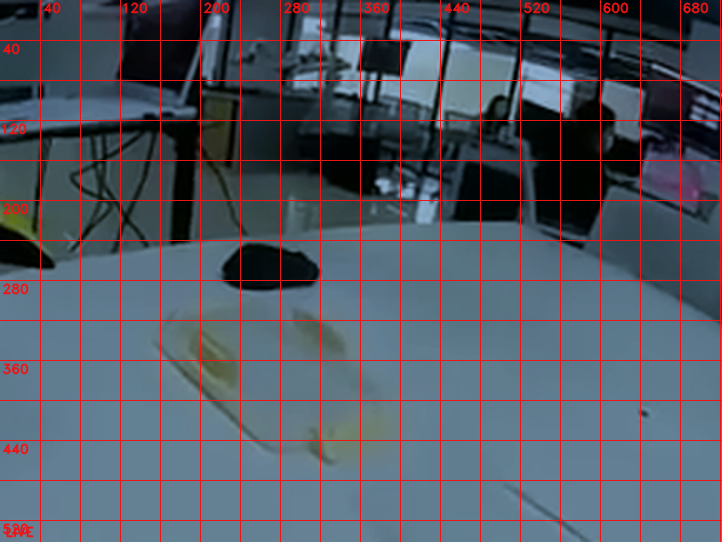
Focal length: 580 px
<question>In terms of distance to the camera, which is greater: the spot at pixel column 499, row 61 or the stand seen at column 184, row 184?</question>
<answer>The spot at pixel column 499, row 61.</answer>
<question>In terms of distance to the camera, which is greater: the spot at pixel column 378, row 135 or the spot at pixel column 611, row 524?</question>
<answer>The spot at pixel column 378, row 135.</answer>
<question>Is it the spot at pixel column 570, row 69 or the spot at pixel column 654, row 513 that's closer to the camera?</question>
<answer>The spot at pixel column 654, row 513.</answer>
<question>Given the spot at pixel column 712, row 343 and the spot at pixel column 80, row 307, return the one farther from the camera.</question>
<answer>The spot at pixel column 712, row 343.</answer>
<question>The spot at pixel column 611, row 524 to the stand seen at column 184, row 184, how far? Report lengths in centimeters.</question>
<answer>82.2 centimetres.</answer>
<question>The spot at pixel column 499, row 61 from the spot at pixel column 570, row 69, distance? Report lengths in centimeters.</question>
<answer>66.4 centimetres.</answer>
